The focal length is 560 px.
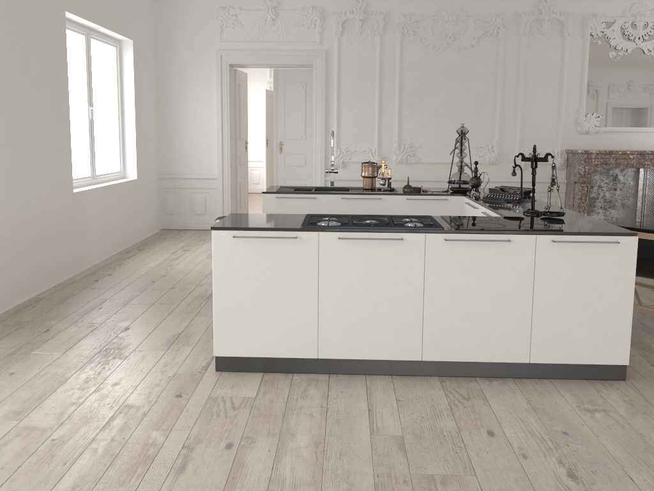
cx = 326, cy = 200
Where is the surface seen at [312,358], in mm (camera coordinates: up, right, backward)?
(-950, -86, -3384)

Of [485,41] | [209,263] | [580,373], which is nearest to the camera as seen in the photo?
[580,373]

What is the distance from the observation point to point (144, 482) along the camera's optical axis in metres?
2.33

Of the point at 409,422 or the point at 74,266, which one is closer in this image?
the point at 409,422

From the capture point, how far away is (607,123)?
800 centimetres

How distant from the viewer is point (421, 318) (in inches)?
131

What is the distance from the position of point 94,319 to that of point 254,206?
6754mm

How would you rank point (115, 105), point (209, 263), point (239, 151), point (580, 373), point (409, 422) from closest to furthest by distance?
point (409, 422)
point (580, 373)
point (209, 263)
point (115, 105)
point (239, 151)

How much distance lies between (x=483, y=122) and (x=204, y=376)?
5.97 meters

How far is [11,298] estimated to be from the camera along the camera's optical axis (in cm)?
465

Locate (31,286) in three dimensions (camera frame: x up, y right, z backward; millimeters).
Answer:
(-757, -2588, -4946)

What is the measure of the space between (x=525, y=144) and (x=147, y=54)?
545 cm

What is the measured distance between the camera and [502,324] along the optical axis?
331 centimetres

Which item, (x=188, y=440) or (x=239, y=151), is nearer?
(x=188, y=440)

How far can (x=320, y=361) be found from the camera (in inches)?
133

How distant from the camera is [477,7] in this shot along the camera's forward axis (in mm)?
7879

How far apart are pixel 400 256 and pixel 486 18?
569cm

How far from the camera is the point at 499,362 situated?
3.33 meters

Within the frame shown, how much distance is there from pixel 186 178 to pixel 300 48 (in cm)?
250

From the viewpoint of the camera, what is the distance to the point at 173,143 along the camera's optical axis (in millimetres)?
8246

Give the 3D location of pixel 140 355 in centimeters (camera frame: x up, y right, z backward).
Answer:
(-100, -121, -365)

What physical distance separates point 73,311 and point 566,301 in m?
3.66

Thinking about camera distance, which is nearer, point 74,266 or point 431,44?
point 74,266
